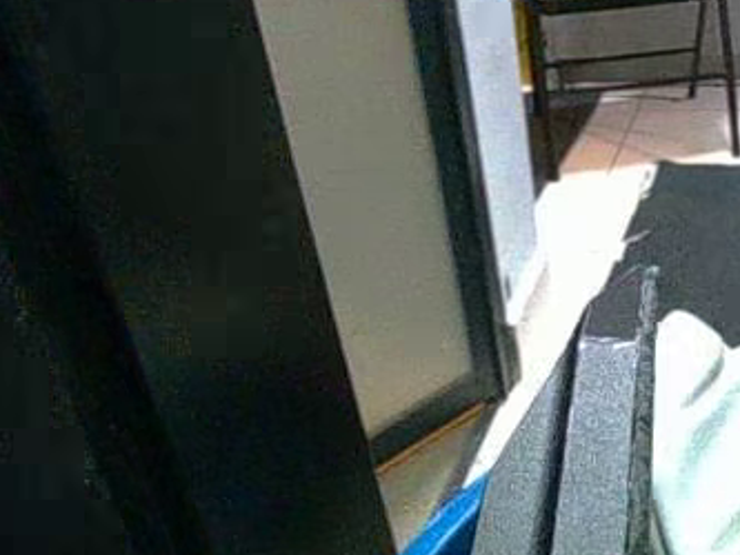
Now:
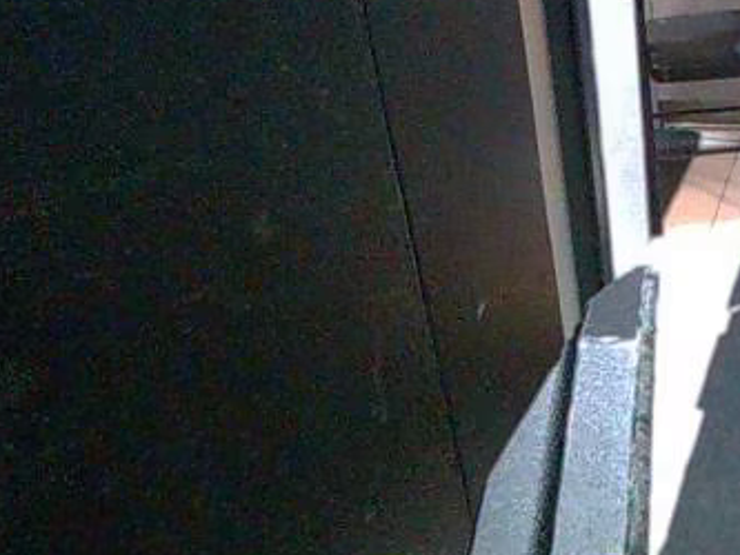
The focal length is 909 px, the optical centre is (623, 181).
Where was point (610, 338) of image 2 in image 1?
on the gripper
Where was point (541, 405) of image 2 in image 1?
on the gripper
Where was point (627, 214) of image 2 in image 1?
[498, 105]
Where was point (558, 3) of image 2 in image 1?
out of view
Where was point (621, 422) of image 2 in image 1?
on the gripper
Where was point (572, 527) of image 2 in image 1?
on the gripper
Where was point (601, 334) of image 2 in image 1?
on the gripper
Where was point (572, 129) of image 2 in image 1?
out of view
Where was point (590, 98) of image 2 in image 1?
out of view
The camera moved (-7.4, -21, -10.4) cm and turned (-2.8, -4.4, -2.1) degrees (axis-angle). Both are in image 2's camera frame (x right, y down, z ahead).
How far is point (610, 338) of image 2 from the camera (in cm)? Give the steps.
In image 1: it moves with the camera, so can't triangulate
Depth: about 9.1 cm
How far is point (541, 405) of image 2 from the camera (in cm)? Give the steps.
In image 1: it moves with the camera, so can't triangulate
Depth: about 8.2 cm
